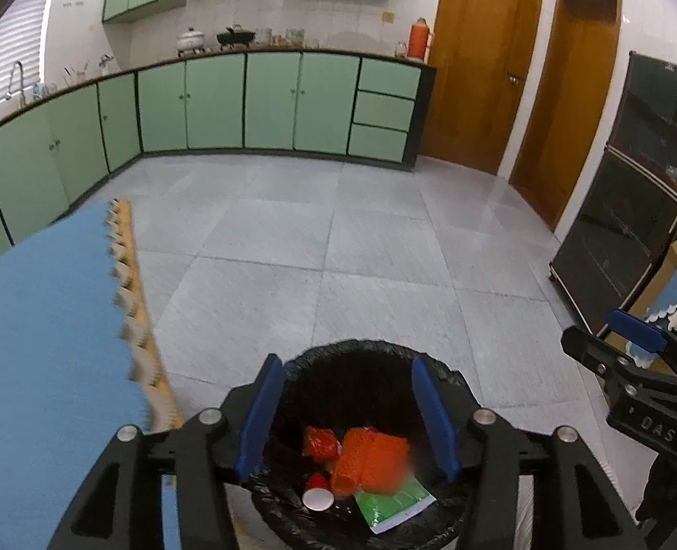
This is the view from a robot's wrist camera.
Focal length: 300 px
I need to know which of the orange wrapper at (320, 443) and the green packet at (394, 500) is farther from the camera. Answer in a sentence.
Of the orange wrapper at (320, 443) and the green packet at (394, 500), the one sitting further away is the orange wrapper.

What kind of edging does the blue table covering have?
A scalloped, wavy trim

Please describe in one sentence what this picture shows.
A black gripper with blue-lined fingers is positioned above a black-lined bin containing orange, red and green items, in a tiled kitchen with green cabinets and wooden doors.

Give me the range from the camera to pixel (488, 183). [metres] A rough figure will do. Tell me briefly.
Pixel (488, 183) sits 2.12 metres from the camera.

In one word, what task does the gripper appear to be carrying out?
Disposal

